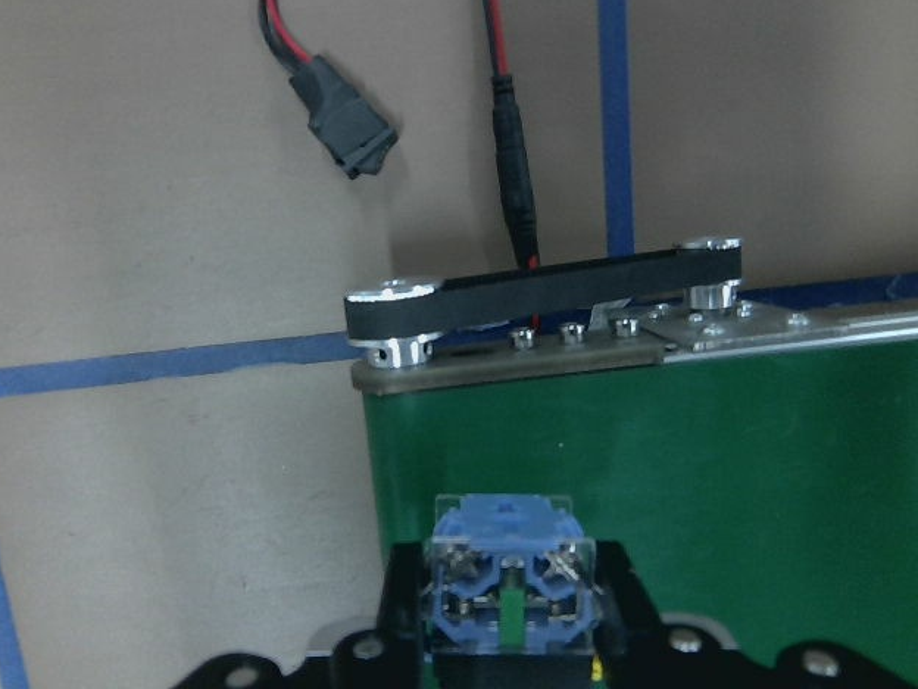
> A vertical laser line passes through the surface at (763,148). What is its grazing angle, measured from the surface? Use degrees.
90 degrees.
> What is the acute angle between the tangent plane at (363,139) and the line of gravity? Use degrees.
81 degrees.
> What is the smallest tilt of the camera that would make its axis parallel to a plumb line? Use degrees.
13 degrees.
